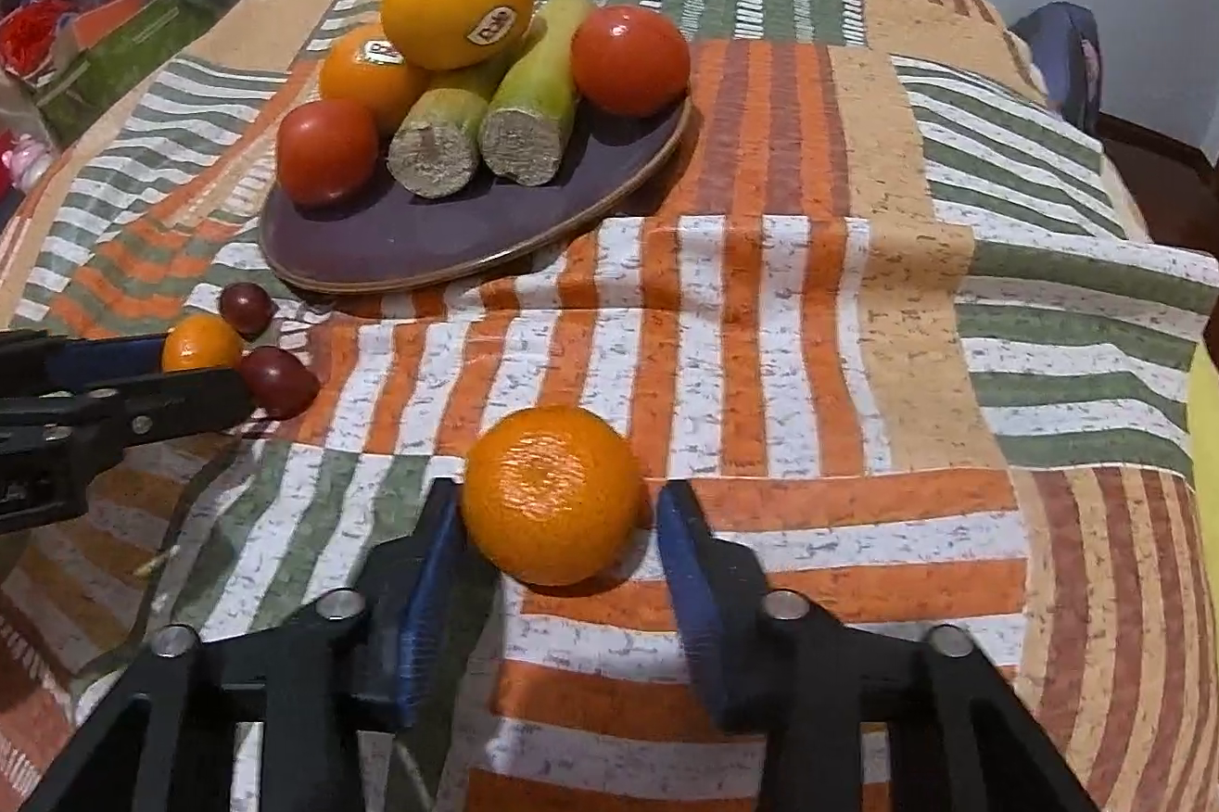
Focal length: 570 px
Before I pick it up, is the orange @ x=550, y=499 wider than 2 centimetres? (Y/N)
Y

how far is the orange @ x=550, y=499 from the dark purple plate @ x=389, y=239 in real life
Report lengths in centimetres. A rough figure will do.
My estimate is 15 centimetres.

